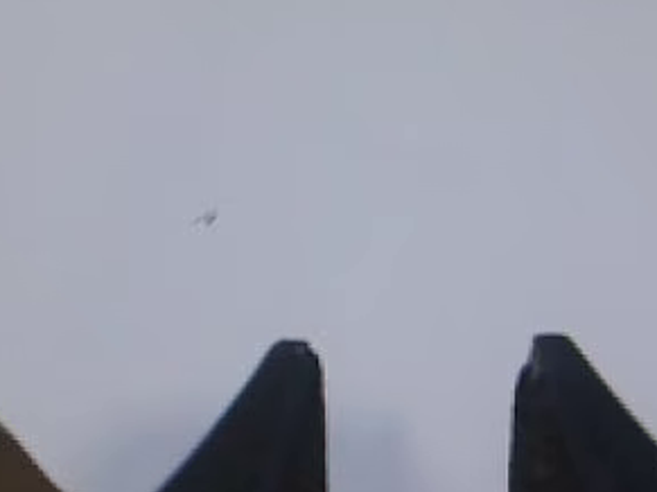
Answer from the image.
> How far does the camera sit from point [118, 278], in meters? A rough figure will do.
~0.36 meters
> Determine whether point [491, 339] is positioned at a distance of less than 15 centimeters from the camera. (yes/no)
no
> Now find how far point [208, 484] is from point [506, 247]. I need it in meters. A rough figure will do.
~0.27 meters
